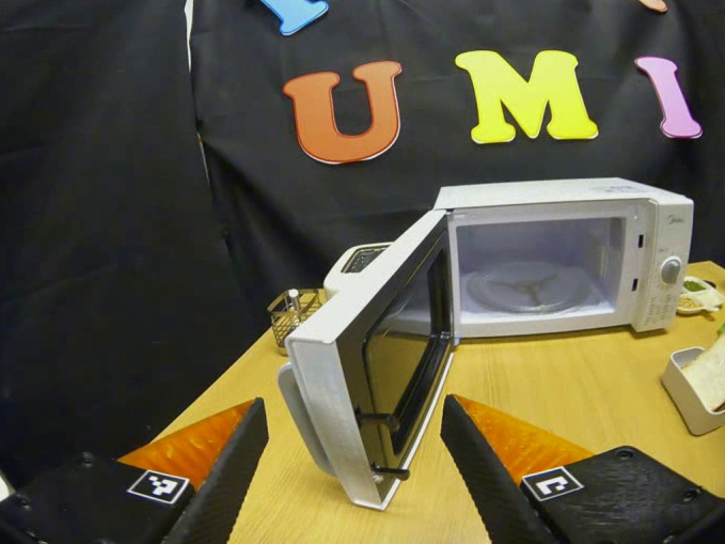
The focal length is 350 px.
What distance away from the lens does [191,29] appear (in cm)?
69.5

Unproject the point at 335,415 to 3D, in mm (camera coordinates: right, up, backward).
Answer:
(-16, -100, -192)

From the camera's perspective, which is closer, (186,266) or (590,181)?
(590,181)

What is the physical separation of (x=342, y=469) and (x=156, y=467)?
0.597 feet

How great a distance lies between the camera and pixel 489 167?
735mm

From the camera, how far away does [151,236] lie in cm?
70.6

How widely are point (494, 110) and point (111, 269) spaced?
99.6 centimetres

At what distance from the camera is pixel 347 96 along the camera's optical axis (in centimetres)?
73.6

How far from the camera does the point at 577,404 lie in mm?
325

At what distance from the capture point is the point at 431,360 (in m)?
0.42

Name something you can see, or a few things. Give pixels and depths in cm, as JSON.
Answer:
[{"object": "microwave door", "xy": [376, 372], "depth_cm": 22.7}, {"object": "wooden table", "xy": [536, 393], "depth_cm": 36.6}]

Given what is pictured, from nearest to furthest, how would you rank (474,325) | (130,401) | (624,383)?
(624,383), (474,325), (130,401)

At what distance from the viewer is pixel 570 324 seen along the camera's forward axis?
1.481 ft

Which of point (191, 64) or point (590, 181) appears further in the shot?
point (191, 64)

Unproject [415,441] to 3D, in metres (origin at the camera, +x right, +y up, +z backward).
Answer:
(0.060, -0.218, -0.339)

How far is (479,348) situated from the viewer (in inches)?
19.29

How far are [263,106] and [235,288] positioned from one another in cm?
57.2

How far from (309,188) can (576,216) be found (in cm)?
62.4
